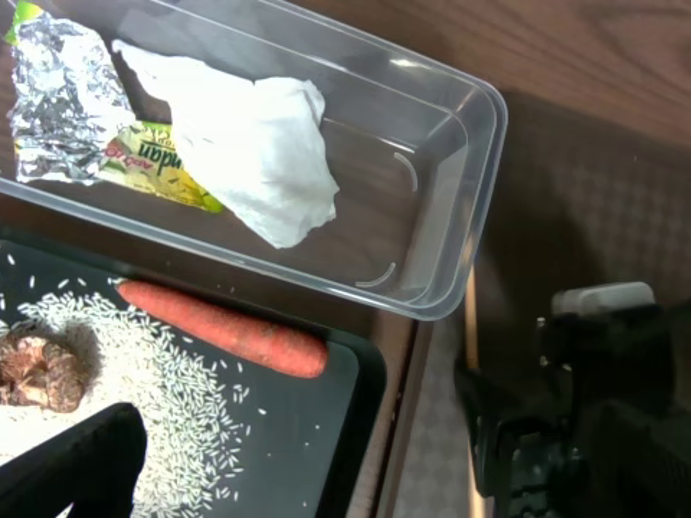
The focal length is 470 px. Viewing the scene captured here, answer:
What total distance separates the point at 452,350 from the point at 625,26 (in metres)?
0.311

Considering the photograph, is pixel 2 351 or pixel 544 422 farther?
pixel 2 351

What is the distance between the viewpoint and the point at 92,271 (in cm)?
30.1

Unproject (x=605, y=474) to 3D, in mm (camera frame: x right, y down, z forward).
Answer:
(51, 42, 88)

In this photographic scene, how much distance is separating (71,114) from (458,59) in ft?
0.887

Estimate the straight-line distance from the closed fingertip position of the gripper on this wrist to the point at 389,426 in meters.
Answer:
0.233

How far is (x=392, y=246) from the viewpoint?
1.085 feet

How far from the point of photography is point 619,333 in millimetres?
205

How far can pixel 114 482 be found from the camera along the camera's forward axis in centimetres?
8.7

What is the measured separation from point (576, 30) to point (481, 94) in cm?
19.8

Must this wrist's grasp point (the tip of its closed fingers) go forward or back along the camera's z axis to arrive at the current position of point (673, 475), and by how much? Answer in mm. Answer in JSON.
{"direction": "back", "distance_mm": 27}

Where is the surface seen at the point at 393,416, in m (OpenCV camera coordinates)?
(0.033, 0.107, 0.315)

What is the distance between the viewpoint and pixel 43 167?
0.287 metres

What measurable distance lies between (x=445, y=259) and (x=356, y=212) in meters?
0.099

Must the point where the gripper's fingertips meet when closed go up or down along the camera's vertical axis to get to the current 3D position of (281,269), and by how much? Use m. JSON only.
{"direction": "up", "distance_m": 0.028}

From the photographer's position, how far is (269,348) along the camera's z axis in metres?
0.286

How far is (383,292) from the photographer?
0.324m

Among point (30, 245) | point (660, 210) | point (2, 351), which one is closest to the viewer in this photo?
point (2, 351)

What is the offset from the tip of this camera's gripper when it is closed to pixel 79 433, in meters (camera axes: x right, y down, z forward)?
(-0.047, -0.005, -0.017)

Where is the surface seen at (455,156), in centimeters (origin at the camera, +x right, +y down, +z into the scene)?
(7.0, -6.5, 29.1)

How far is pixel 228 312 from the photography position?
0.291 meters

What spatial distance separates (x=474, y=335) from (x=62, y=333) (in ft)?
0.879

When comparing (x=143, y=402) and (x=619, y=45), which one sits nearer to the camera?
(x=143, y=402)

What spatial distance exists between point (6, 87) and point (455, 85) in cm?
28.5

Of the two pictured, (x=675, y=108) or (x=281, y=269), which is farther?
(x=675, y=108)

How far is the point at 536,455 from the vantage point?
0.718 feet

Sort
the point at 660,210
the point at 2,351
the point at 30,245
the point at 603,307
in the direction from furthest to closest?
the point at 660,210 → the point at 30,245 → the point at 2,351 → the point at 603,307
